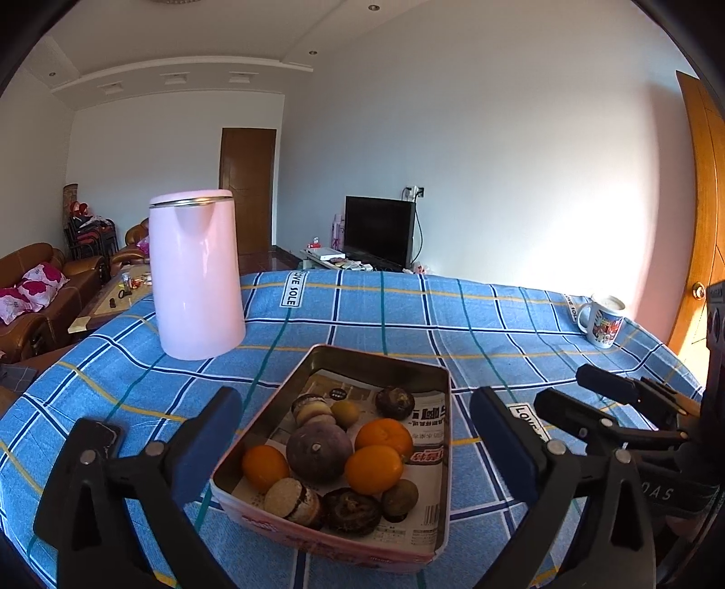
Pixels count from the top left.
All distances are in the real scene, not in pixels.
d(pixel x=558, y=188, pixel x=249, y=477):
150 cm
pixel x=349, y=85 / pixel x=323, y=109 distance:
56 cm
pixel x=323, y=109 range from camera:
258 cm
farthest of pixel x=349, y=85 and pixel x=500, y=133:
pixel x=349, y=85
farther target (pixel x=318, y=139, pixel x=249, y=477):
pixel x=318, y=139
pixel x=558, y=188 camera range:
97 cm
